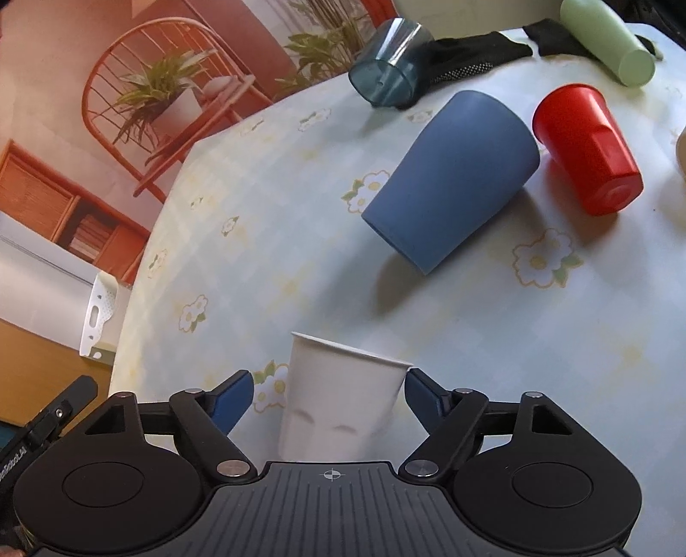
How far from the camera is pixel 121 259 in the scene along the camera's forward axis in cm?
81.8

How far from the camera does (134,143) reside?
641 millimetres

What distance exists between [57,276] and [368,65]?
1.19 metres

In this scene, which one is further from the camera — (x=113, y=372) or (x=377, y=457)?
(x=113, y=372)

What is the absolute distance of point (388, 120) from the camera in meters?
0.27

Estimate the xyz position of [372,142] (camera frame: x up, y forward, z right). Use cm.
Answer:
(14.5, 26.9, 3.8)

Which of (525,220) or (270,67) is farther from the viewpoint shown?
(270,67)

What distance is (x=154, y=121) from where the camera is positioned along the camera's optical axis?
0.63 meters

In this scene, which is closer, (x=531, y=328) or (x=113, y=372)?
(x=531, y=328)

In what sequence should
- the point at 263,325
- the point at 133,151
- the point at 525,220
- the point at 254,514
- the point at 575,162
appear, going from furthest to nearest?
1. the point at 133,151
2. the point at 263,325
3. the point at 525,220
4. the point at 575,162
5. the point at 254,514

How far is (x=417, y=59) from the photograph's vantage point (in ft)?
0.78

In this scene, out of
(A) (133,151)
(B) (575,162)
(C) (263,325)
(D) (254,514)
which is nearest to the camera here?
(D) (254,514)

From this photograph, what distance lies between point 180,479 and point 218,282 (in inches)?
10.36

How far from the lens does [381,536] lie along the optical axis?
40mm

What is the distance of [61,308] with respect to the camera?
33.61 inches

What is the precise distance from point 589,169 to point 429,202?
0.324ft

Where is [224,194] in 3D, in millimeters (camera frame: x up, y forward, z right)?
(128, 362, -130)

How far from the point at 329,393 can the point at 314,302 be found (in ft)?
0.36

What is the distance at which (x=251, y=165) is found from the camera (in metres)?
0.36

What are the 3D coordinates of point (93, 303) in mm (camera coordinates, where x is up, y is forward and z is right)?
(-17, 952, -881)

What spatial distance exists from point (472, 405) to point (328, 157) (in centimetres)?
27.2

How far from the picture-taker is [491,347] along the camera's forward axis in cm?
15.9

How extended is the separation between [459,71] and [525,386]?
0.965 feet
